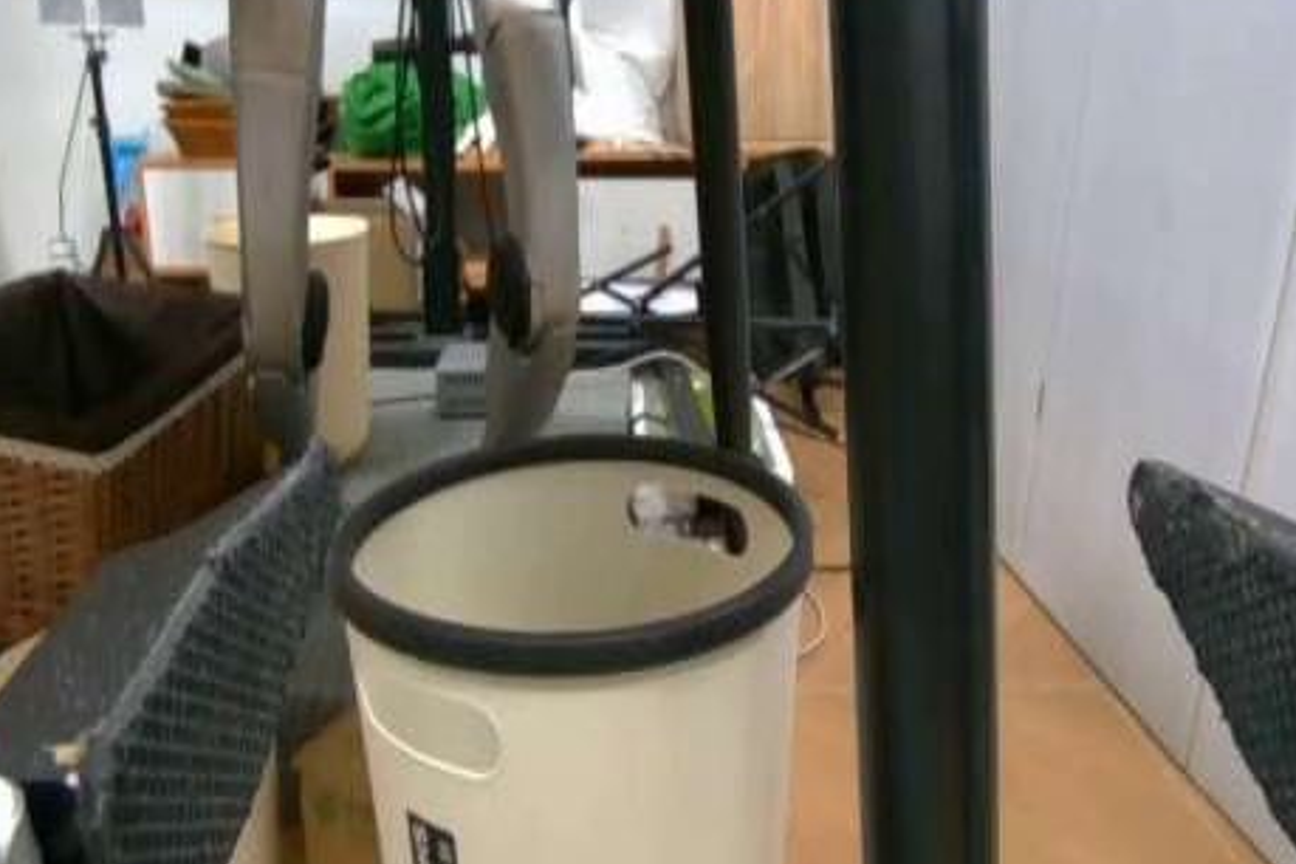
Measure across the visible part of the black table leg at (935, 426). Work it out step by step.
Actual span ≈ 4.6 cm
Edges: (849, 428), (990, 425)
Span in pixels = √((990 − 849)² + (428 − 425)²) = 141 px
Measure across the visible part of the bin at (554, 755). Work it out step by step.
Actual span ≈ 18.6 cm
Edges: (368, 755), (786, 755)
Span in pixels = 786 − 368 = 418 px
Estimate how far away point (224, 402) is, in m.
1.172
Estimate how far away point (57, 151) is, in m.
2.552
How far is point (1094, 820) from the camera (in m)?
0.968
